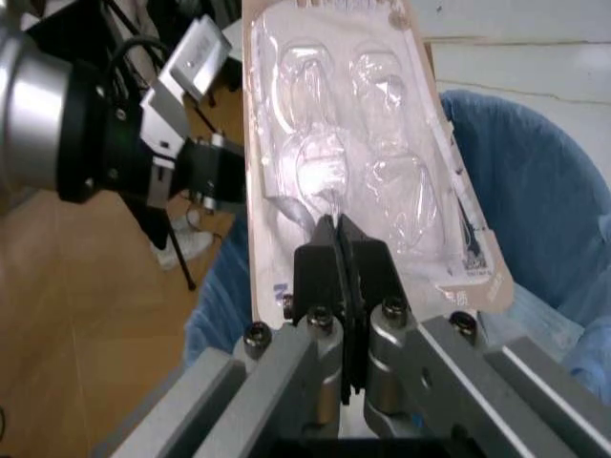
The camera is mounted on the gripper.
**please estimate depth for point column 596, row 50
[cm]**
Looks like 42.7 centimetres.

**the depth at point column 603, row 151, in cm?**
It's 32.7 centimetres away.

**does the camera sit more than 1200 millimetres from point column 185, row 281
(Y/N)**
Y

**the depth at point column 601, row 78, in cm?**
Maybe 39.2 centimetres.

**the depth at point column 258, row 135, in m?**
Around 0.192 metres.

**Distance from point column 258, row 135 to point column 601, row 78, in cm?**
Estimated: 46.8 centimetres.

